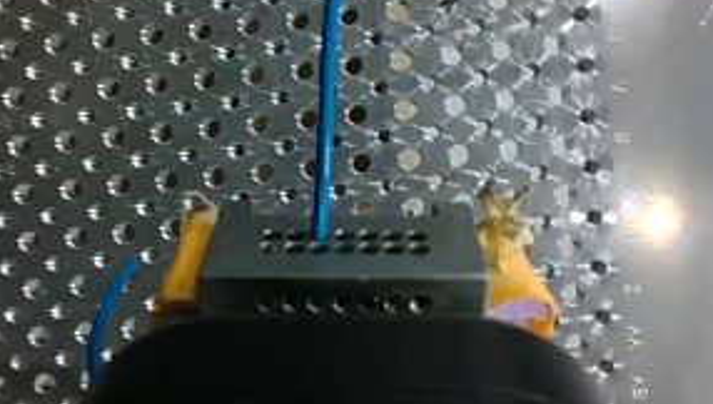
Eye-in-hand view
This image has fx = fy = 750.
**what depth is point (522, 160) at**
0.311 m

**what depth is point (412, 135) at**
0.313 m

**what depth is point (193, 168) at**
0.317 m

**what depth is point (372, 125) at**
0.312 m

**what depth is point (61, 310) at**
0.321 m

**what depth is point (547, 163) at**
0.310 m

